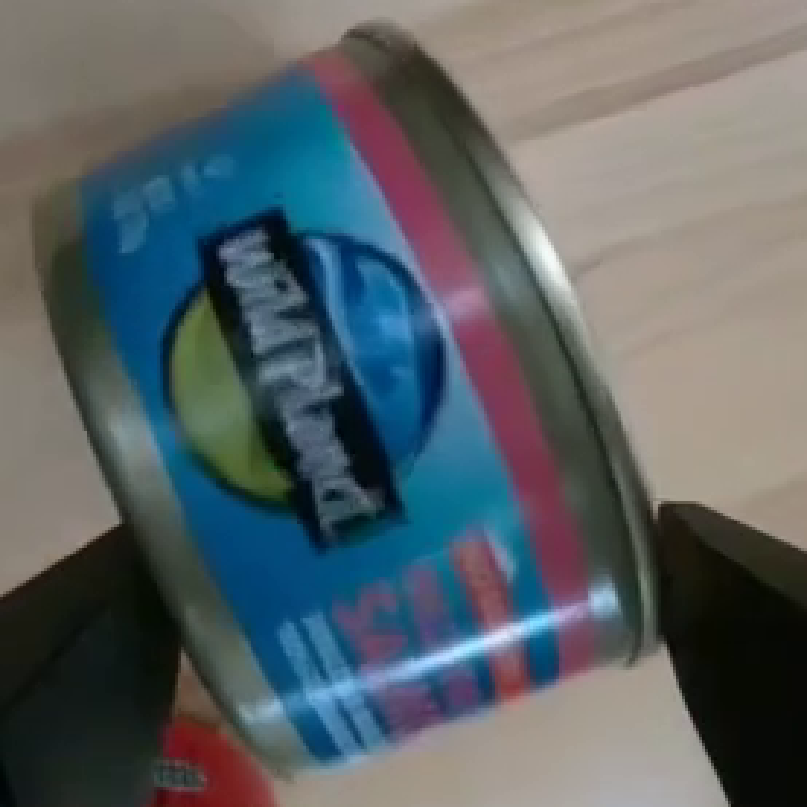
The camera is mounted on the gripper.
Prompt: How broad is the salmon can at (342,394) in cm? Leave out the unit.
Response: 4.4

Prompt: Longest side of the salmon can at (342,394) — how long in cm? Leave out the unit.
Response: 6.5

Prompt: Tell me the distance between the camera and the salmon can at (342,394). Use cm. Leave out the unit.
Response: 8.0

